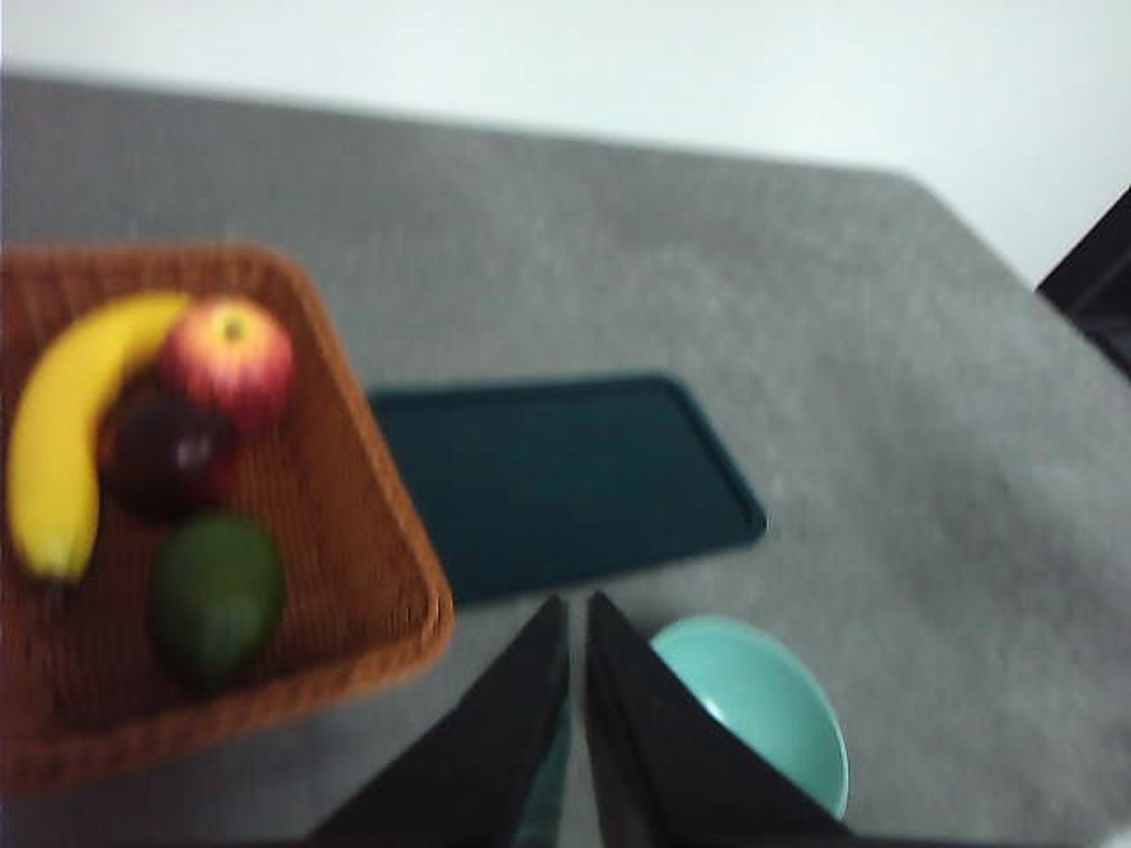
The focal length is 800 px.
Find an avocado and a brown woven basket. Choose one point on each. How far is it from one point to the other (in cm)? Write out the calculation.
Avocado: pixel (218, 592), depth ≈ 34.6 cm
Brown woven basket: pixel (92, 707), depth ≈ 34.7 cm
Offset across the image ≈ 7.4 cm
Depth offset = 34.7 − 34.6 = 0.1 cm
Straight-line distance = √(offset across the image² + depth offset²) = √(7.4² + 0.1²) = 7.4 cm
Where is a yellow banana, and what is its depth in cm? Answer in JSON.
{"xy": [108, 345], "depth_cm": 41.9}
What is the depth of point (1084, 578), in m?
0.68
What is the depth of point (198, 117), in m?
0.66
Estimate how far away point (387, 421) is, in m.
0.52
